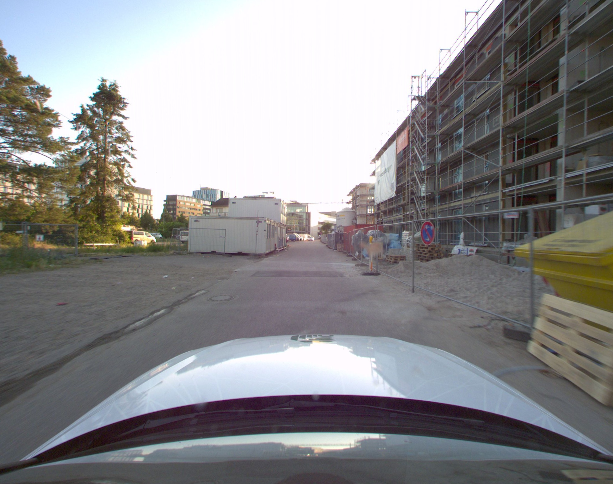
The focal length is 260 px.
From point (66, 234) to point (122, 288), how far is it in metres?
26.3

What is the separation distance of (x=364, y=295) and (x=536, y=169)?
526 inches

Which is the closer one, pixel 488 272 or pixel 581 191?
pixel 488 272

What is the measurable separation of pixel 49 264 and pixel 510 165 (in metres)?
20.3

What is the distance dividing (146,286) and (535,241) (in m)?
9.24

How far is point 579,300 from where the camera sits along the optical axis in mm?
3704

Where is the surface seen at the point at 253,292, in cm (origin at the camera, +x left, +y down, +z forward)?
(147, 137, 737)

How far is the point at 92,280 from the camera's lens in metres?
8.34

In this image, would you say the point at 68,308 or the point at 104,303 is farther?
the point at 104,303

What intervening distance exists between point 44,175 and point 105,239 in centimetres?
812

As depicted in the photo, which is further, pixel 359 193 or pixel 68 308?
pixel 359 193

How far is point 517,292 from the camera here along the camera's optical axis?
273 inches

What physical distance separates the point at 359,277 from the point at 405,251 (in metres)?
6.98

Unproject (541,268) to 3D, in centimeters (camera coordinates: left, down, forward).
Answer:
(-373, 42, 416)

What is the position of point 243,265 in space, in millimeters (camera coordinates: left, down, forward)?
(3416, 1265, 14345)

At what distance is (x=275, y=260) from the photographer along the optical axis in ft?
59.2

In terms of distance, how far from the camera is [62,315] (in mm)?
4902

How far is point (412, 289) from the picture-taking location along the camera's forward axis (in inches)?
286

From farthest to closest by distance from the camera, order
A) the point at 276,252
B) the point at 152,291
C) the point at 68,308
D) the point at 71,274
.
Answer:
the point at 276,252 > the point at 71,274 > the point at 152,291 > the point at 68,308

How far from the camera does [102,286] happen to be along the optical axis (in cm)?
752

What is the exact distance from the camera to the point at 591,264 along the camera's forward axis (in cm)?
293

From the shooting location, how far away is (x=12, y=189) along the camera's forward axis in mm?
23345

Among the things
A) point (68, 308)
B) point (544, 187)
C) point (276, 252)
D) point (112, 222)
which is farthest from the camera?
point (112, 222)
